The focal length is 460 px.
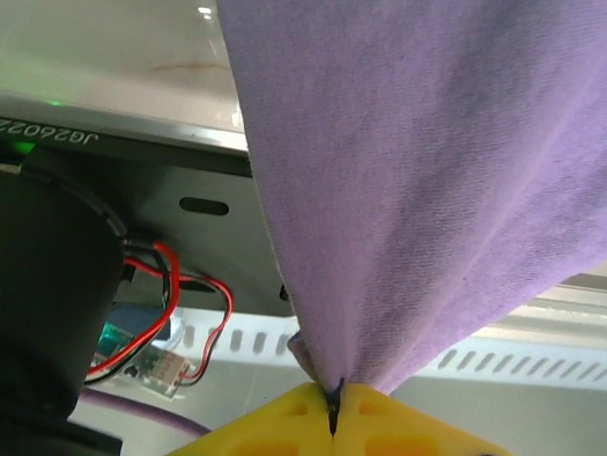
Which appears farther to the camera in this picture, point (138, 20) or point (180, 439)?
point (180, 439)

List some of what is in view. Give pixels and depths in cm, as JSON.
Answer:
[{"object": "purple cloth", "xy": [466, 170], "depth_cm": 10.8}]

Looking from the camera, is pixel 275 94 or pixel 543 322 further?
pixel 543 322

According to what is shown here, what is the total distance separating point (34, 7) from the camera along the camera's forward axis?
0.121 meters

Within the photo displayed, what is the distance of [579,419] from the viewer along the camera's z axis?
290 millimetres

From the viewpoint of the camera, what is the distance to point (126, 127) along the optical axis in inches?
5.71

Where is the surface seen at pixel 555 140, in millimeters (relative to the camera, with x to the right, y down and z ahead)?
(70, -24, 123)

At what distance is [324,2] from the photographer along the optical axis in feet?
0.348

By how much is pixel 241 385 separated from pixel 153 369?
7.2 cm

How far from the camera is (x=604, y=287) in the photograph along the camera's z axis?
20.0 centimetres

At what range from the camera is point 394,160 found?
0.352 ft

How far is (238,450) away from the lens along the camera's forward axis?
68mm

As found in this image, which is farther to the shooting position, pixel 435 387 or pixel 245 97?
pixel 435 387

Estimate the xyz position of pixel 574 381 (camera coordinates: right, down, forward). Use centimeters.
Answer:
(16.0, 9.1, 25.6)

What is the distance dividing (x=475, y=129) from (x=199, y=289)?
12.4 centimetres

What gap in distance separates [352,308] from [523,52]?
2.93 inches

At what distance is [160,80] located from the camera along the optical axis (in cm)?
13.4
